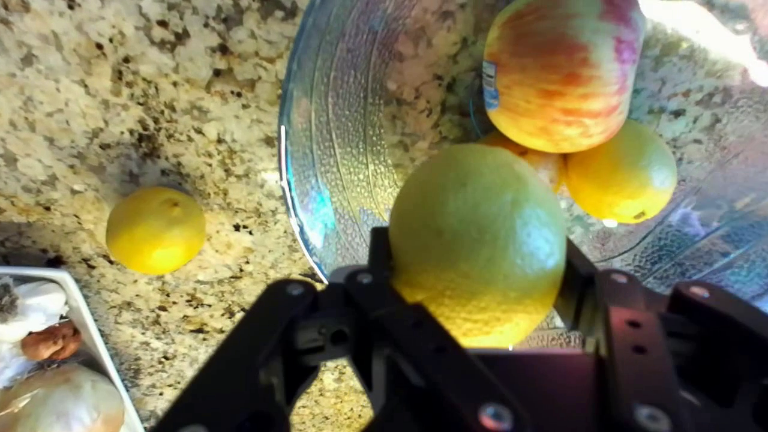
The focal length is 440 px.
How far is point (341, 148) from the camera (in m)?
0.230
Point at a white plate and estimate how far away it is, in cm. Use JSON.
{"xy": [78, 314], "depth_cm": 34.1}
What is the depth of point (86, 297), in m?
0.371
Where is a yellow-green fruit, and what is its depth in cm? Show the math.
Position in the image: (476, 218)
Edges: (405, 182), (553, 300)
Size in pixels = √((553 − 405)² + (300 − 182)²) = 189 px
Actual size ≈ 5.8 cm
Depth = focal length × actual size ÷ size in pixels = 440 × 5.8 ÷ 189 = 13.5 cm
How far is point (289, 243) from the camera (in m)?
0.346
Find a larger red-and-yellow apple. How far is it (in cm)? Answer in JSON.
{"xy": [564, 44], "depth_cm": 18.4}
